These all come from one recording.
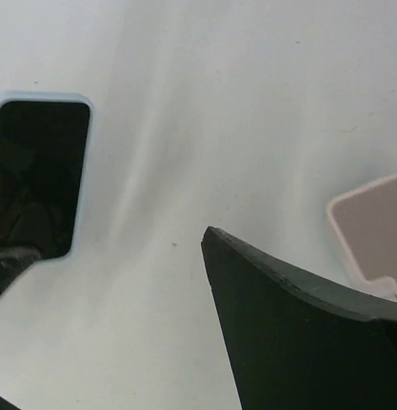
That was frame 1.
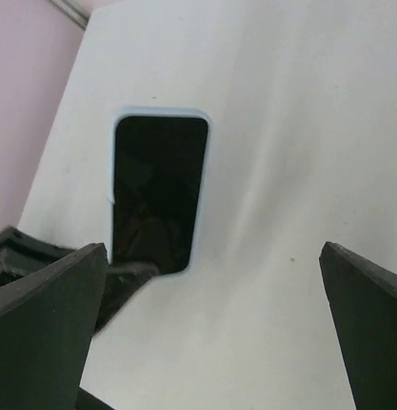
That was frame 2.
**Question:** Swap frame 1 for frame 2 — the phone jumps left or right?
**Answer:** right

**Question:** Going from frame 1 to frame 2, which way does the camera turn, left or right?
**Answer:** left

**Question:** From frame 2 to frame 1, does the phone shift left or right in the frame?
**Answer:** left

